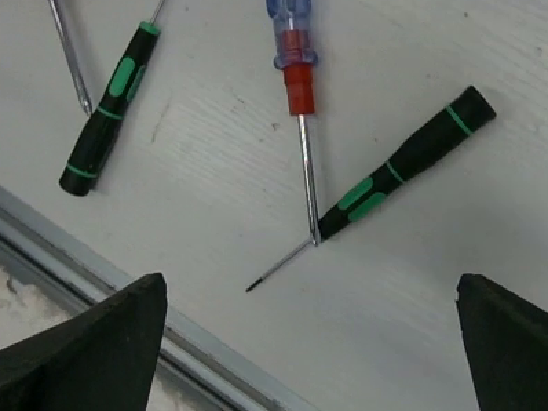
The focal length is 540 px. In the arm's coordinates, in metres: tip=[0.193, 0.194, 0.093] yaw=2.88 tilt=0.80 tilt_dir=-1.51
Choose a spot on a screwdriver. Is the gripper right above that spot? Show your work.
Screwdriver: pixel (99, 131)
Where the gripper would land: (384, 233)
Offset right in the picture: about -0.146 m
Offset up in the picture: about 0.050 m
Picture right, in the arm's axes = (cos(yaw), sin(yaw)) = (cos(2.88), sin(2.88)) = (-0.966, 0.259)
Picture up, in the arm's axes = (-sin(yaw), cos(yaw)) = (-0.259, -0.966)
Move = offset right * picture right + offset up * picture up = -0.146 * (-0.966, 0.259) + 0.050 * (-0.259, -0.966) = (0.128, -0.086) m
Target = tip + move = (0.193, 0.194) + (0.128, -0.086) = (0.321, 0.108) m
Distance to move = sqrt(0.128^2 + (-0.086)^2) = 0.154 m
Lined up (within 0.02 m)? 0.154 >= 0.02, so no
